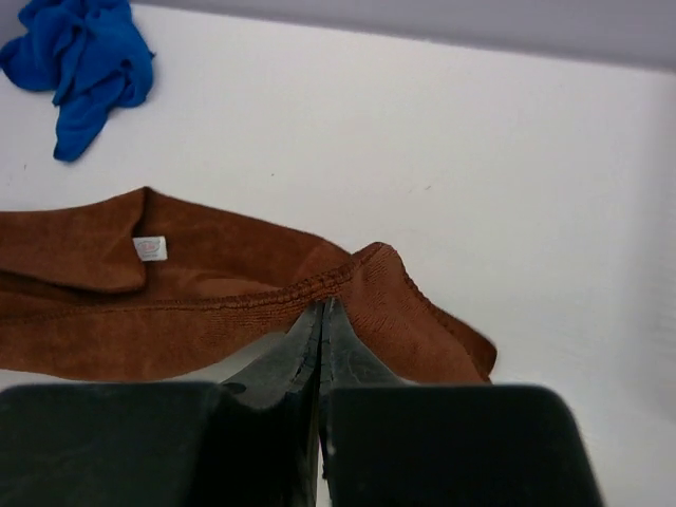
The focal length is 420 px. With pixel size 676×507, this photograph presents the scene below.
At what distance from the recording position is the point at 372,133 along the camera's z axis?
17.83 inches

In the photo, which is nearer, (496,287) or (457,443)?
(457,443)

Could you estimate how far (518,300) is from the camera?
1.190 ft

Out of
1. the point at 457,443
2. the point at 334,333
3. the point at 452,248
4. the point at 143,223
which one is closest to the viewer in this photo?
the point at 457,443

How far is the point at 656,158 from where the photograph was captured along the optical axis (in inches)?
15.40

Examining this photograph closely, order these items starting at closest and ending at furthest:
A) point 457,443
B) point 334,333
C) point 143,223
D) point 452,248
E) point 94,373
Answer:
1. point 457,443
2. point 334,333
3. point 94,373
4. point 452,248
5. point 143,223

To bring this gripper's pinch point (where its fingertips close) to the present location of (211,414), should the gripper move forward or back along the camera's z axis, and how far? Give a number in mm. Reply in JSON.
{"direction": "back", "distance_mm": 116}

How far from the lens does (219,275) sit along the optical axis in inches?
16.25

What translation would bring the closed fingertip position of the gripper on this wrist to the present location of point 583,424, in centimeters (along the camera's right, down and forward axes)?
(19.4, 11.0, 17.0)

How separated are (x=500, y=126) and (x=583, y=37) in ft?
0.428

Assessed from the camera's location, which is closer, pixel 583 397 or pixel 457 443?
pixel 457 443

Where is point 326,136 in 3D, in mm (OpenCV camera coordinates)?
(-15, -132, 461)

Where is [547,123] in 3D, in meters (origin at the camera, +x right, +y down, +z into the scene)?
(0.212, -0.136, 0.423)

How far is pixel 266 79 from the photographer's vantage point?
0.508m

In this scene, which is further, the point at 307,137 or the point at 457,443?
the point at 307,137

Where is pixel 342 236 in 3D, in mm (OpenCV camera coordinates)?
(3, -20, 413)

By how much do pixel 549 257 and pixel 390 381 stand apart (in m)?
0.345

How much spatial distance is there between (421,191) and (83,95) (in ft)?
1.480

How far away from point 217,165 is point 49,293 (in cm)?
21.1

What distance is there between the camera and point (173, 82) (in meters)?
0.533

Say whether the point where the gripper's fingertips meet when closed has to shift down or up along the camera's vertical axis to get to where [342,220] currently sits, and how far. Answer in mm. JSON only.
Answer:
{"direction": "up", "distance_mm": 56}

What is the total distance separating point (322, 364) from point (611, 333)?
34.1cm

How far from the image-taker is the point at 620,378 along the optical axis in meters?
0.327

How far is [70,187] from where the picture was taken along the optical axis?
0.497m

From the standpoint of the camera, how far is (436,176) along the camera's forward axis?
0.421 m

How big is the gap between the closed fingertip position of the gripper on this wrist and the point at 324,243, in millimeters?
262

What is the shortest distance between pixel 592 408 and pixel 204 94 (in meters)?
0.523
